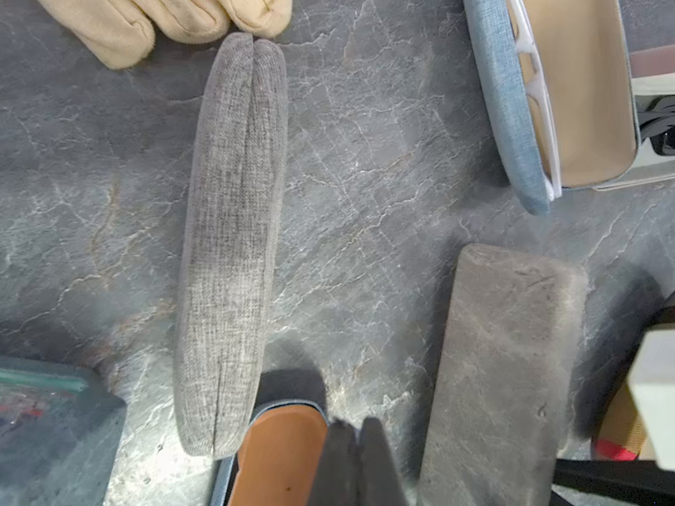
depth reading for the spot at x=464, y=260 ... 8.9 inches.
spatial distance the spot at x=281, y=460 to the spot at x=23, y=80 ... 7.9 inches.
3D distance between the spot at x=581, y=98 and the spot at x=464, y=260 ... 4.3 inches.
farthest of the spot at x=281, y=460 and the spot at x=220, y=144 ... The spot at x=281, y=460.
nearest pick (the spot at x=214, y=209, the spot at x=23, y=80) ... The spot at x=214, y=209.
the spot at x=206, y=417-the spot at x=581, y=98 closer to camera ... The spot at x=206, y=417.
